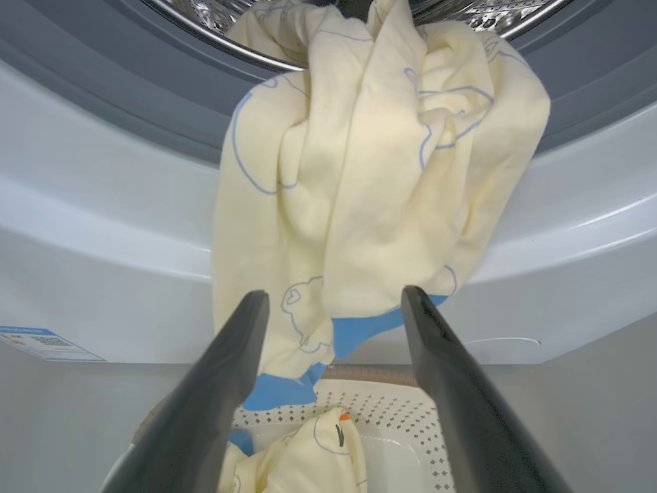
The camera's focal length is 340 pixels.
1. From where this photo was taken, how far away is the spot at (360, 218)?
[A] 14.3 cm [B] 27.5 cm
A
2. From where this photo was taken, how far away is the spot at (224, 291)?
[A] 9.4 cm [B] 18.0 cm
B
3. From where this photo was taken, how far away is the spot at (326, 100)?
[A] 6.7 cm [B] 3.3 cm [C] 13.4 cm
C
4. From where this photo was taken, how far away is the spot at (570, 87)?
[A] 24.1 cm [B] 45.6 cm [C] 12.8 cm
C
